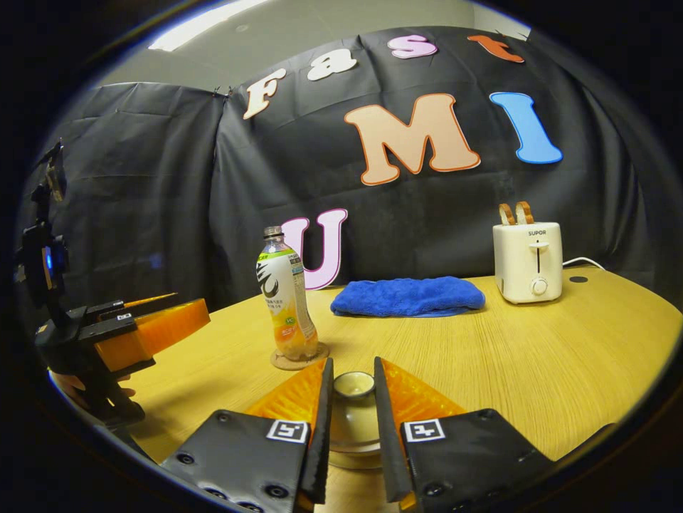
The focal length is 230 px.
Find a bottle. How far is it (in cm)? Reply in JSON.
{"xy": [279, 266], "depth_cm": 25.2}
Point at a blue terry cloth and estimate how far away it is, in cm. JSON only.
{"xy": [444, 296], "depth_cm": 40.0}
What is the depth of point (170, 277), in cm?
73.3
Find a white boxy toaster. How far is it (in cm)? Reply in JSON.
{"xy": [526, 243], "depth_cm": 31.3}
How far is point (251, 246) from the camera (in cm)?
86.8
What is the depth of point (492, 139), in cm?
47.7
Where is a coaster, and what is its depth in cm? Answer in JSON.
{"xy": [286, 364], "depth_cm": 26.9}
